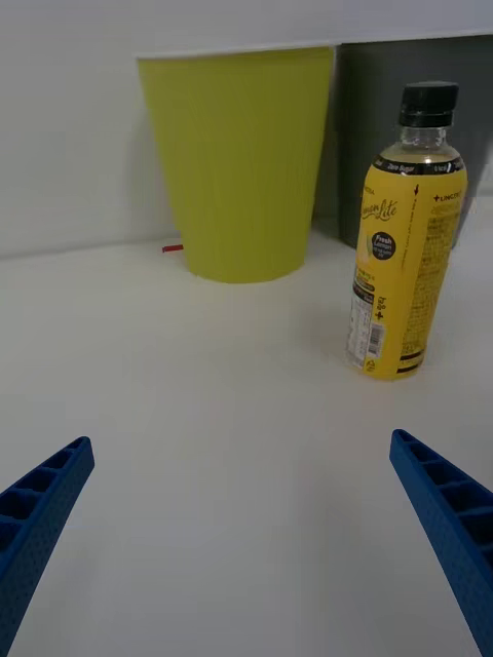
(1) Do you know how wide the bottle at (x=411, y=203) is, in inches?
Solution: 2.4 in
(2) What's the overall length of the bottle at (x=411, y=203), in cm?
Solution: 20.3 cm
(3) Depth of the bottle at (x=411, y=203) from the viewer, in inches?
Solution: 9.5 in
